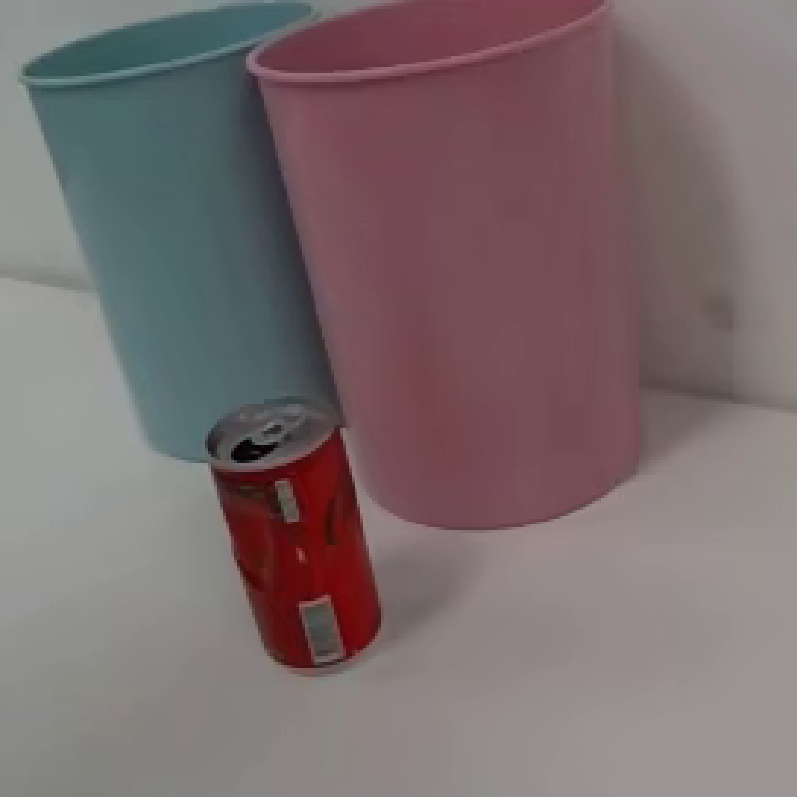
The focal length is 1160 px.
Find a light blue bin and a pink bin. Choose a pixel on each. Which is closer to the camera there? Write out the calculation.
Light blue bin: at (168, 165), depth: about 56.5 cm
Pink bin: at (461, 209), depth: about 47.4 cm
Compare the depths: 47.4 < 56.5
Closer to the camera: pink bin
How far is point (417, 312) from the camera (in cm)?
49.9
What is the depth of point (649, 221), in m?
0.595
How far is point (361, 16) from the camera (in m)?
0.584
